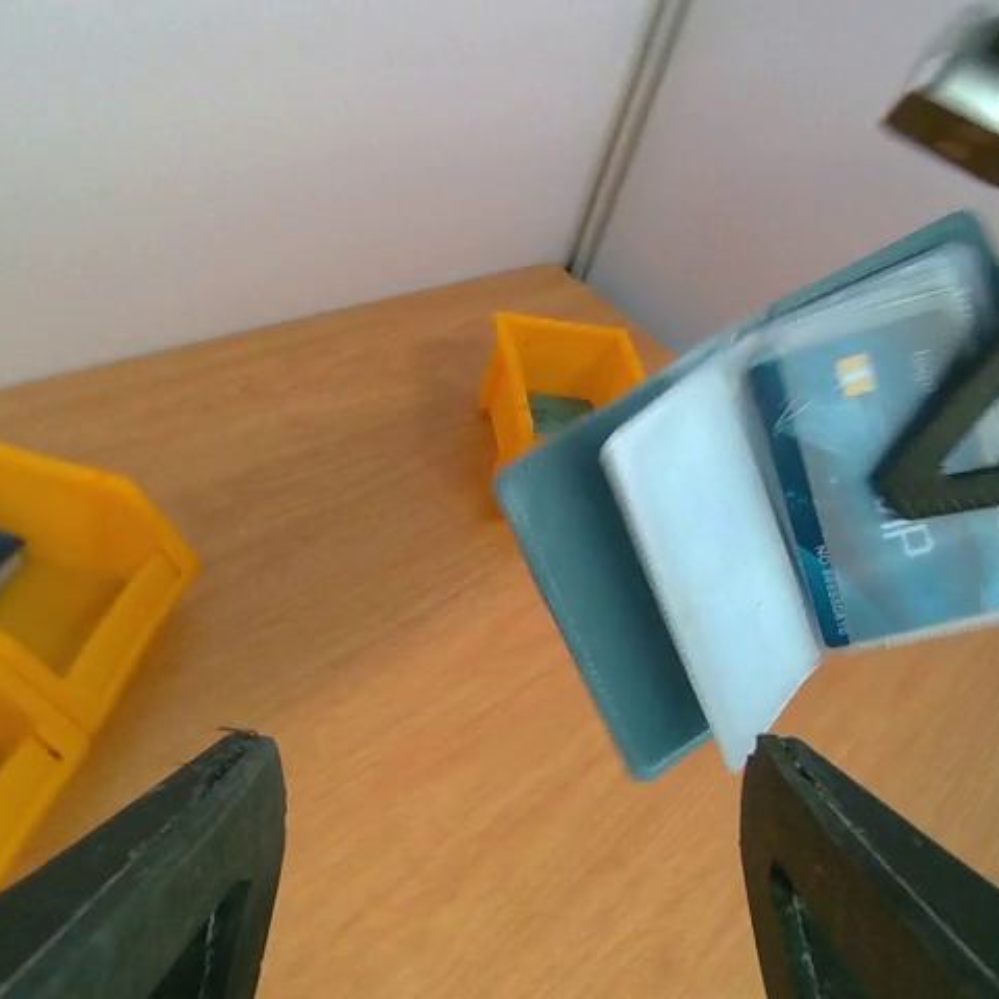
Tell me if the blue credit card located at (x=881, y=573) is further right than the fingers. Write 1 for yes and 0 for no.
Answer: 1
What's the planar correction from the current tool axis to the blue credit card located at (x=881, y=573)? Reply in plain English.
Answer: The in-plane displacement from the gripper axis to the blue credit card located at (x=881, y=573) amounts to 104 mm to the right and 50 mm down.
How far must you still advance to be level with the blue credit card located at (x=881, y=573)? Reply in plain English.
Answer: The remaining forward travel before the fingers are even with the blue credit card located at (x=881, y=573) is 130 mm.
